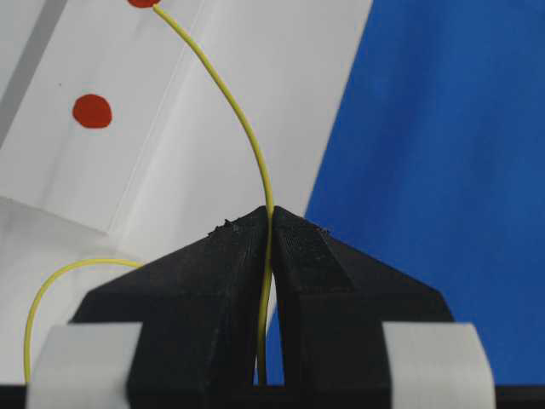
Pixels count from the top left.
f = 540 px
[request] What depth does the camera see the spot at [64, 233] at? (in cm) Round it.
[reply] The spot at [64, 233] has a depth from the camera of 25 cm.
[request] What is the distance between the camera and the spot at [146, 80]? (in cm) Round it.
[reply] Relative to the camera, the spot at [146, 80] sits at a depth of 25 cm.
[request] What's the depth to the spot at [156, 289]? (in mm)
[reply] The z-distance from the camera to the spot at [156, 289] is 80 mm.
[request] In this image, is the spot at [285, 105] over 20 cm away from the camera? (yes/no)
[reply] Yes
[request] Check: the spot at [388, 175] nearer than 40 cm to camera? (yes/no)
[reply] Yes
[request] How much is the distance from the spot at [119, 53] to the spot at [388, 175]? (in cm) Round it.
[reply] As the crow flies, the spot at [119, 53] to the spot at [388, 175] is 16 cm.
